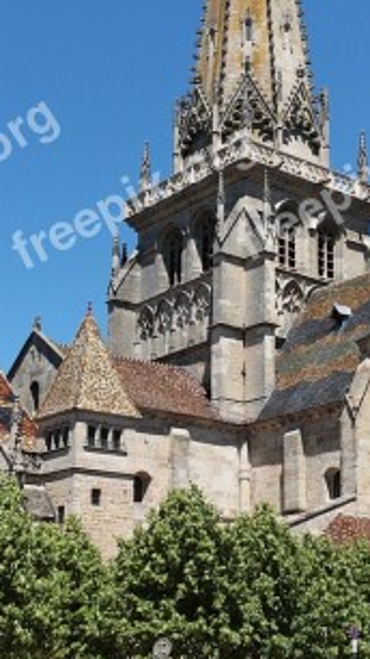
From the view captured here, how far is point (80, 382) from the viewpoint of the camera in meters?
54.8

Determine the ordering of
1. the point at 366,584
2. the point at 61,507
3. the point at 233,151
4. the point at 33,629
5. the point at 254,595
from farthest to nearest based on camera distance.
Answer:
the point at 233,151 → the point at 61,507 → the point at 366,584 → the point at 254,595 → the point at 33,629

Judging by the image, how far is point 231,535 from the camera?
35899mm

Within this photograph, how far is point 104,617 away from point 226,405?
30.7 m

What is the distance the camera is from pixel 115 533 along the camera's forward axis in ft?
175

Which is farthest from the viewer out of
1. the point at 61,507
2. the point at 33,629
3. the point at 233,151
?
the point at 233,151

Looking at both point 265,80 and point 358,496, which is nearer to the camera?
point 358,496

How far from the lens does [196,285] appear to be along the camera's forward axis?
67605 millimetres

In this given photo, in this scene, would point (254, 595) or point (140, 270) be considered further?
point (140, 270)

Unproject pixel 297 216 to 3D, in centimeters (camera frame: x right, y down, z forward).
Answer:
(581, -581, 6944)

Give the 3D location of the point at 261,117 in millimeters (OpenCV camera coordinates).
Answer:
(4003, -11094, 70469)

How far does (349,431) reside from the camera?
54.5m

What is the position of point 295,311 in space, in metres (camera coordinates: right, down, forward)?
(5.54, -0.92, 67.76)

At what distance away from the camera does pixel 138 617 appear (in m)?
33.9

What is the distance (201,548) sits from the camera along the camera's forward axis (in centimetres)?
3446

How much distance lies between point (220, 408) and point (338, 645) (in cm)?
2380

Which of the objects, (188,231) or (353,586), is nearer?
(353,586)

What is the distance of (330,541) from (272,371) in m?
19.1

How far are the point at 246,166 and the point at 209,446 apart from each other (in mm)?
14809

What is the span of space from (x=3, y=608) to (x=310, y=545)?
1492cm

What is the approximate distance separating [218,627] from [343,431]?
847 inches

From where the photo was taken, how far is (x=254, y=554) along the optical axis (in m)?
37.7

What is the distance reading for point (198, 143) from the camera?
7270 centimetres
